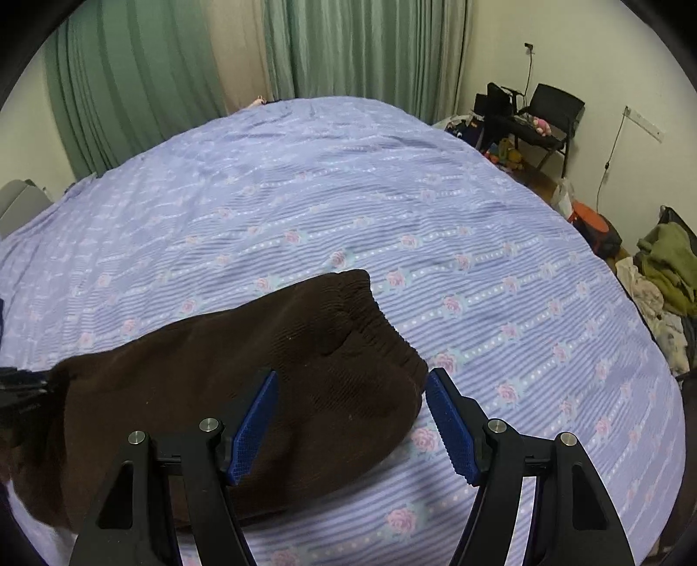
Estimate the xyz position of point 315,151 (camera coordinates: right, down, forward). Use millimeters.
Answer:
(-68, -274, 445)

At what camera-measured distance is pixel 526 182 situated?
137.1 centimetres

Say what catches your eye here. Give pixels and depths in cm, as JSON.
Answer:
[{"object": "lilac flowered bedspread", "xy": [349, 208], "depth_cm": 32.4}, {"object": "elastic waistband", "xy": [383, 321], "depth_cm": 18.0}]

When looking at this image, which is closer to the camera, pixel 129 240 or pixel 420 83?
pixel 129 240

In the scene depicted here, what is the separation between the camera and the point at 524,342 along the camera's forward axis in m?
0.206

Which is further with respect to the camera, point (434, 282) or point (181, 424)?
point (434, 282)

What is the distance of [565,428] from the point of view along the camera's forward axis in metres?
0.151

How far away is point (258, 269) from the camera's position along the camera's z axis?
26.2 cm

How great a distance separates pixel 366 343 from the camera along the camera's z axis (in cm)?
17.2

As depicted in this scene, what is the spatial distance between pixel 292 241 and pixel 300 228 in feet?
0.077

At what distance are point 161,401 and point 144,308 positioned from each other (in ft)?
0.436

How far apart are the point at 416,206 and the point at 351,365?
9.81 inches

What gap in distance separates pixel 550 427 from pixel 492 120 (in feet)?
5.990

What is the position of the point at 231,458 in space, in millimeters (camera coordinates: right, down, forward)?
(-34, 46, 61)

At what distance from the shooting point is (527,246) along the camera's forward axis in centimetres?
29.3

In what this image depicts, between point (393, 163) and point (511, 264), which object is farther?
point (393, 163)

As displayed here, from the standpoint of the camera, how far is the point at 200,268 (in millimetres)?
262

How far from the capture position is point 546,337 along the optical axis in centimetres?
20.8
